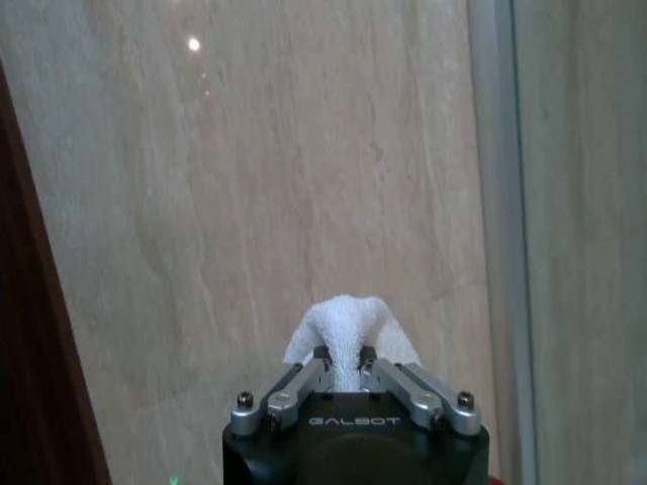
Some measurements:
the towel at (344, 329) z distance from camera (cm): 20
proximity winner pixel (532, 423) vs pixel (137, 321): pixel (137, 321)
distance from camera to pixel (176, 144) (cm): 35
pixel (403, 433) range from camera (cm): 12
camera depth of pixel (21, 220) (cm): 30
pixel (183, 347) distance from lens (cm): 36
